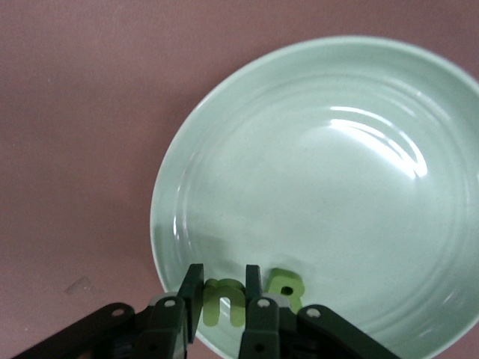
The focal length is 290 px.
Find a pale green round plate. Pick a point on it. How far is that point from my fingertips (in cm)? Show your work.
Where the fingertips would meet: at (223, 292), depth ≈ 16.4 cm
Pale green round plate: at (325, 166), depth ≈ 16.8 cm
Ahead = object depth − fingertip depth = 16.8 − 16.4 = 0.4 cm
Right of the fingertips ≈ 5.9 cm
Down from the fingertips ≈ -7.2 cm
Total distance = √(ahead² + right² + down²) = √(0.4² + 5.9² + (-7.2)²) = 9.3 cm
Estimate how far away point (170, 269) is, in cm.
16.3
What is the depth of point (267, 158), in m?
0.167
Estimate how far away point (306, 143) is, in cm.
16.5
